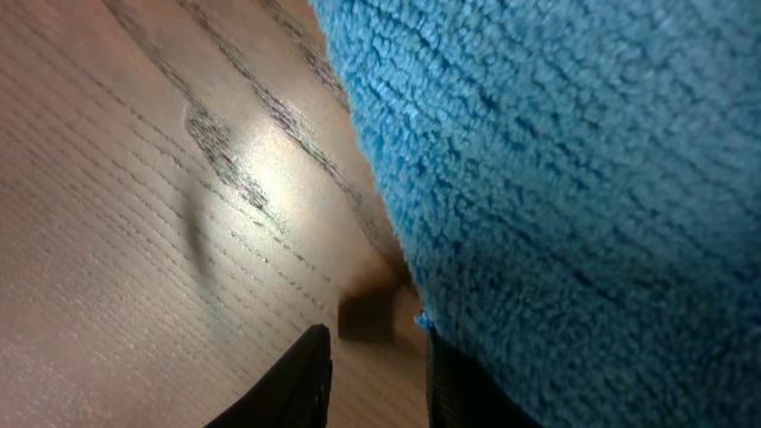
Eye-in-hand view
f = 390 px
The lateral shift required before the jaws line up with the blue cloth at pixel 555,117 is 3.1 centimeters to the right.
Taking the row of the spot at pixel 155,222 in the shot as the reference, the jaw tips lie below it.
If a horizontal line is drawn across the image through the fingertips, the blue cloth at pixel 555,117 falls above it.
